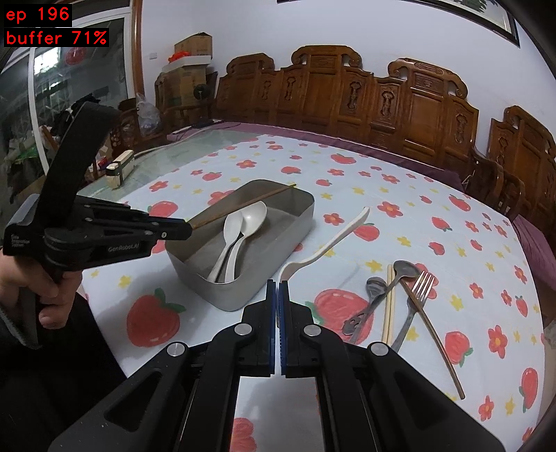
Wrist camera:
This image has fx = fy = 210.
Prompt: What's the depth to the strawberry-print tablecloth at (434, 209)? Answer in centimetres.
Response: about 40.4 cm

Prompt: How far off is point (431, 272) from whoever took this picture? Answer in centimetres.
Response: about 26.4 cm

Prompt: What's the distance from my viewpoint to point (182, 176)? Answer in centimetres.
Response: about 52.2 cm

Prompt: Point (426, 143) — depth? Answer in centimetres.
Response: about 94.1 cm

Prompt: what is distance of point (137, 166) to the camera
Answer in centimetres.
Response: about 63.7 cm

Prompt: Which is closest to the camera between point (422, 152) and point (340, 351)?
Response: point (340, 351)

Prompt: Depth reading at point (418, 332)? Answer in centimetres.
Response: about 19.5 cm

